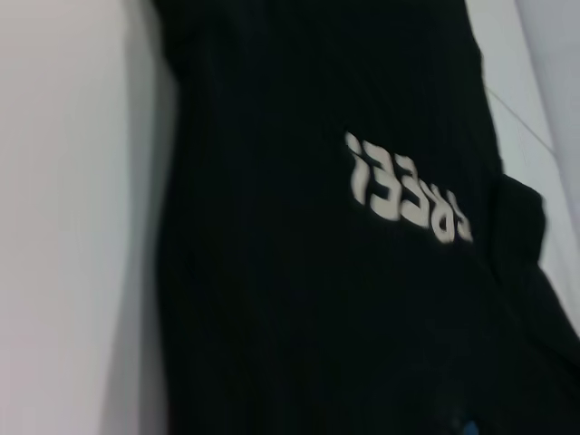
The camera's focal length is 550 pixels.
How far into the scene is the shirt @ (298, 300), counting from the camera? 10.1in
Find the depth of the spot at (285, 151). 11.3in
How far away from the viewer does the spot at (249, 209) sit? 9.1in
what depth is the spot at (154, 392) at 7.4in
So which is further, the spot at (289, 385) or the spot at (504, 185)? the spot at (504, 185)
